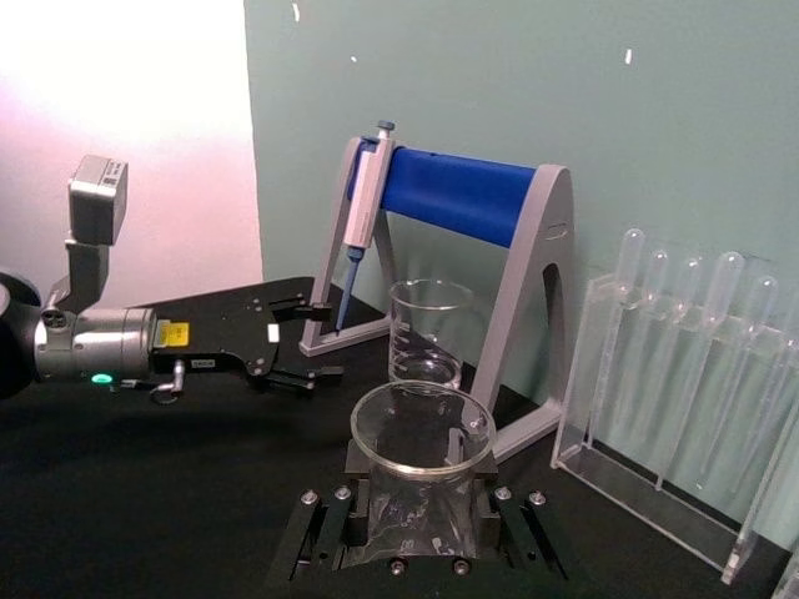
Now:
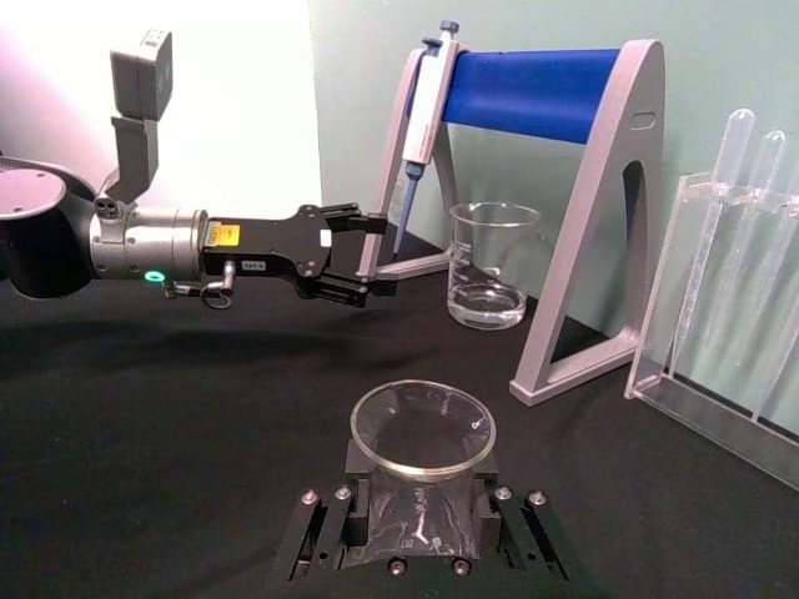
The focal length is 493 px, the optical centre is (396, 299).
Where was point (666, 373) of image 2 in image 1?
[585, 442]
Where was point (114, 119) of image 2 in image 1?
[68, 244]
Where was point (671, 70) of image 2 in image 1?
[578, 178]
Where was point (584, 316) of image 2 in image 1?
[516, 384]
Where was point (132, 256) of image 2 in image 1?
[80, 361]
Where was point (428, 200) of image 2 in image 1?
[368, 266]
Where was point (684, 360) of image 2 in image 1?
[600, 430]
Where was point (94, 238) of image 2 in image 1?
[39, 346]
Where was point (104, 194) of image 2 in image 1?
[52, 306]
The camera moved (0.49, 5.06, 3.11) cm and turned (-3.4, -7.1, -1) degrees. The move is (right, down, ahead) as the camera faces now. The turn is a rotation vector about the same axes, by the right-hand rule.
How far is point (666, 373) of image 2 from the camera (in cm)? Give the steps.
In image 1: (585, 442)
Lens distortion: small
Corrected for the turn = (585, 442) rotated by (3.4, 7.1, 1) degrees = (653, 422)
Disparity in y = 422 - 373 = 49 px
Pixels from centre = 422 - 299 = 123 px
Depth = (focal length * move down - pixels from centre * move ahead) / disparity = (493 * 5.06 - 123 * 3.11) / 49 = (2494.58 - 382.53) / 49 = 2112.05 / 49 = 43.1 cm
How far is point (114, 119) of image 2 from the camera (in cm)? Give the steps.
In image 1: (68, 244)
Lens distortion: small
Corrected for the turn = (68, 244) rotated by (3.4, 7.1, 1) degrees = (149, 214)
Disparity in y = 214 - 119 = 95 px
Pixels from centre = 214 - 299 = -85 px
Depth = (focal length * move down - pixels from centre * move ahead) / disparity = (493 * 5.06 - (-85) * 3.11) / 95 = (2494.58 - (-264.35)) / 95 = 2758.93 / 95 = 29.0 cm
